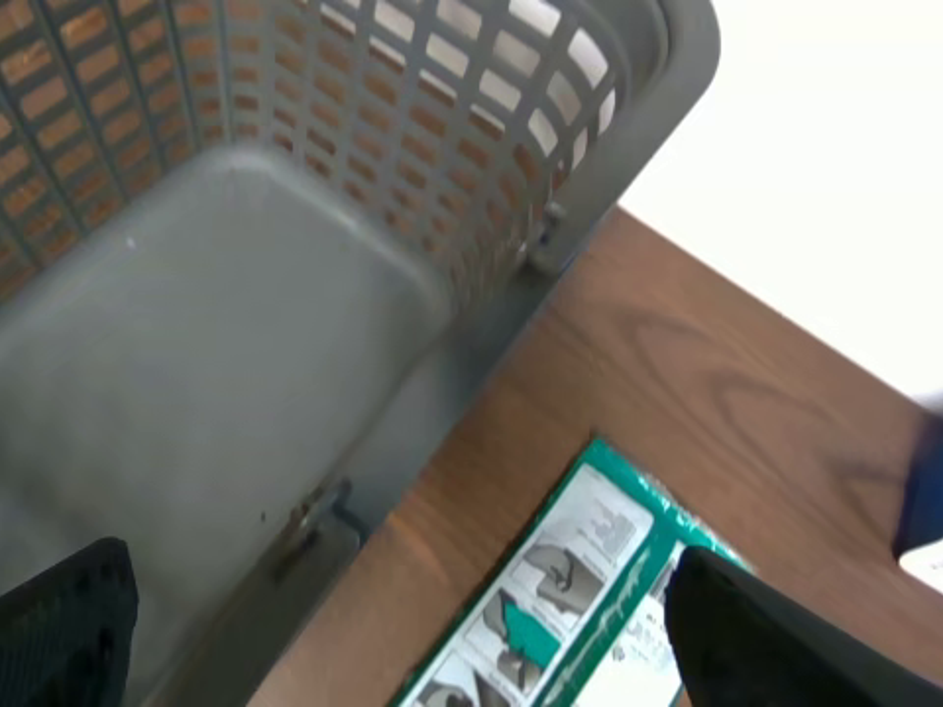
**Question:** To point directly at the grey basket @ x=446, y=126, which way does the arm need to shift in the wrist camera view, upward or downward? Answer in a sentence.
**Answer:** To line up on the grey basket @ x=446, y=126, the camera view shows the gripper should go up.

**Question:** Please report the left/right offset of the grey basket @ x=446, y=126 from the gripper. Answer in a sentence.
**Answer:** In the left-right direction, the grey basket @ x=446, y=126 is displaced from the claw by 0.9 inches right.

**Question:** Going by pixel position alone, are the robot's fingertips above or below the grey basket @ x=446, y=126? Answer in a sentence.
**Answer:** The robot's fingertips appear below the grey basket @ x=446, y=126 in the 2D image.

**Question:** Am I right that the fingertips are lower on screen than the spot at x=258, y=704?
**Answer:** No.

